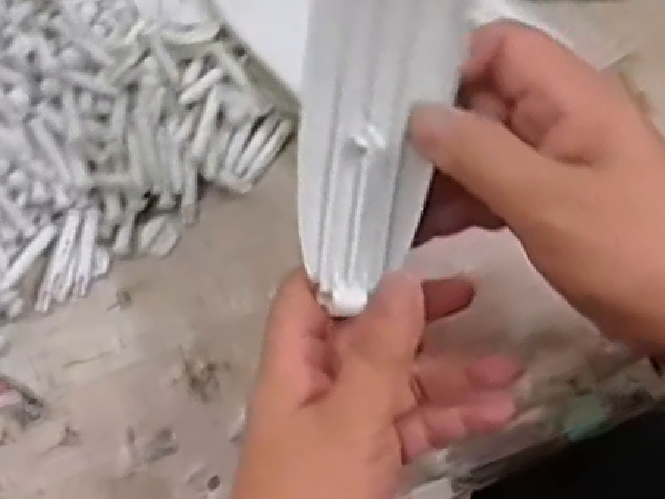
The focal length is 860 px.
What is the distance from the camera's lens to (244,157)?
0.405 meters

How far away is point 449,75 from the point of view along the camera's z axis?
0.288 metres

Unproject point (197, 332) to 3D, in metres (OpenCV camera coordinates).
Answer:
(-0.060, 0.037, 0.379)

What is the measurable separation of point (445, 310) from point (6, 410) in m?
0.189

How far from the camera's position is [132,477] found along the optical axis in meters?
0.351

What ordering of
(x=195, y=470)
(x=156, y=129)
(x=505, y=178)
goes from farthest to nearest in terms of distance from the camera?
(x=156, y=129) > (x=195, y=470) > (x=505, y=178)

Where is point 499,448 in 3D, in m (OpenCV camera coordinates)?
(0.070, 0.083, 0.367)

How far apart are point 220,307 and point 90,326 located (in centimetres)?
5.9

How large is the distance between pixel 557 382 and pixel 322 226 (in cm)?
14.8

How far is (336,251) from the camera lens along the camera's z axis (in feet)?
1.009

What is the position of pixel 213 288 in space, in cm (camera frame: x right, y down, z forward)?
(-5.4, 1.8, 38.8)

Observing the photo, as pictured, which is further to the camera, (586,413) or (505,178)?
(586,413)

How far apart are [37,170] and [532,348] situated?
0.770ft

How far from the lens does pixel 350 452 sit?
27.0 cm

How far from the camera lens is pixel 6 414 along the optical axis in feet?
1.177

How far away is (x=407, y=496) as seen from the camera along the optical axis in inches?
14.31

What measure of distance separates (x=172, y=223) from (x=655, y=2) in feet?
0.938

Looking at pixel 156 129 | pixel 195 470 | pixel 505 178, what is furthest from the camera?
pixel 156 129

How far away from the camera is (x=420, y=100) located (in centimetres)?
29.1

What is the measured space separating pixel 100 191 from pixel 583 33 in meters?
0.263

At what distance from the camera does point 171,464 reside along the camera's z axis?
0.355 meters

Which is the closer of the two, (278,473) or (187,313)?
(278,473)
